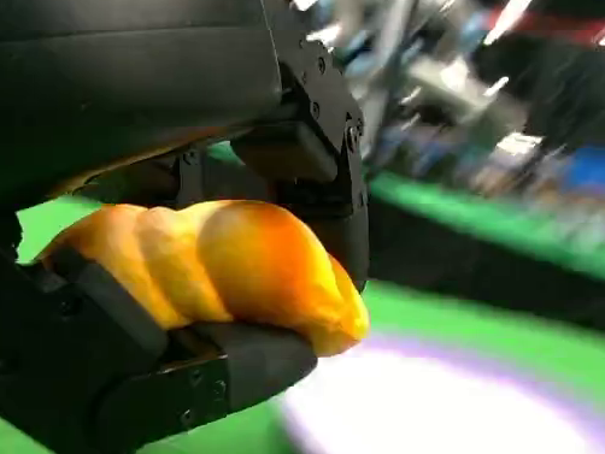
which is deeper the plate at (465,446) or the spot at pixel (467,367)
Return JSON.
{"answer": "spot at pixel (467,367)"}
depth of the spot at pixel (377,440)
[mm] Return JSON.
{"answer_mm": 229}
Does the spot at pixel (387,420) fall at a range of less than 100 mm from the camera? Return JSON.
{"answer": false}
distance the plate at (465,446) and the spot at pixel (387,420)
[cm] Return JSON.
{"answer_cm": 4.1}
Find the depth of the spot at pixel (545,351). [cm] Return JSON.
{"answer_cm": 45.1}
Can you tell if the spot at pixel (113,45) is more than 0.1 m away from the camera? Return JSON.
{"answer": false}
